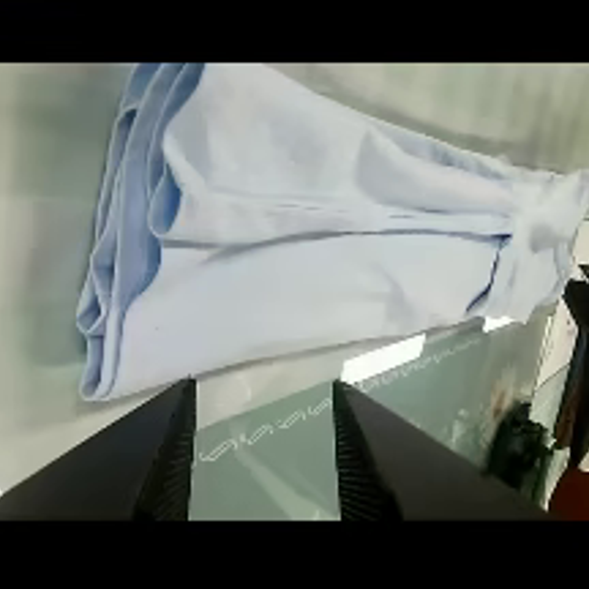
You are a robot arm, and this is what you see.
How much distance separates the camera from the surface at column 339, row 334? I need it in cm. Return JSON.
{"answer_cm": 43.2}

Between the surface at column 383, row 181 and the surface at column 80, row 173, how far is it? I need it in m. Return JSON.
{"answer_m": 0.237}

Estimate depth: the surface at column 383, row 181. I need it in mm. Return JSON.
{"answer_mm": 428}

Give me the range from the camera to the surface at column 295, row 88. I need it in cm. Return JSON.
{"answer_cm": 32.7}

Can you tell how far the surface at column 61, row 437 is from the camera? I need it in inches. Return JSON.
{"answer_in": 10.3}

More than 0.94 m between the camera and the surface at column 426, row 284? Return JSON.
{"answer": false}

